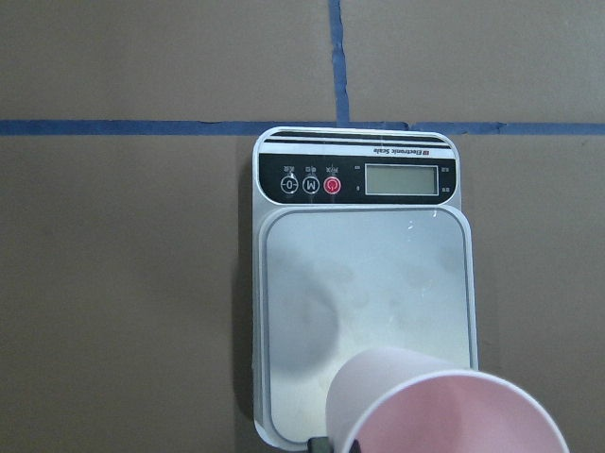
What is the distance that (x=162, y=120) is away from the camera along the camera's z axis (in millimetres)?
298

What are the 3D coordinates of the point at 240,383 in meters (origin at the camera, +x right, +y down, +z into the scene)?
(-0.043, 0.106, 0.300)

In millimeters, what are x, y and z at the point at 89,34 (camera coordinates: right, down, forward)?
(-142, -130, 292)

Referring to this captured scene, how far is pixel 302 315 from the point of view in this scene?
0.274 m

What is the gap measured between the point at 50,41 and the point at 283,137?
0.164 m

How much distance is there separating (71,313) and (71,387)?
47mm

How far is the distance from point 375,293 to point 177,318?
0.435 feet

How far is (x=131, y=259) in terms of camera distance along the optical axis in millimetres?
291

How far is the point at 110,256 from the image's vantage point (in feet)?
0.945

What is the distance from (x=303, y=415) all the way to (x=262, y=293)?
8.1 cm

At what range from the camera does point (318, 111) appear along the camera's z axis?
0.320 meters

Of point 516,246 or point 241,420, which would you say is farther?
point 516,246

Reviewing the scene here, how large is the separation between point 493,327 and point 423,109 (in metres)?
0.177

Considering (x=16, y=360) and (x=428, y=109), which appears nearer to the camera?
(x=16, y=360)

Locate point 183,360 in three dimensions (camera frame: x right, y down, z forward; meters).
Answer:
(-0.080, 0.088, 0.294)

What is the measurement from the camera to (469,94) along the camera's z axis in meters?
0.345

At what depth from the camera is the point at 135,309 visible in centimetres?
29.0

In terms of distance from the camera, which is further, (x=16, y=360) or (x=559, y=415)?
(x=559, y=415)

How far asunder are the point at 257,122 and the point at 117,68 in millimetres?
99

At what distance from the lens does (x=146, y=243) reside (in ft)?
0.961

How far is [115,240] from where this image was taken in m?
0.289
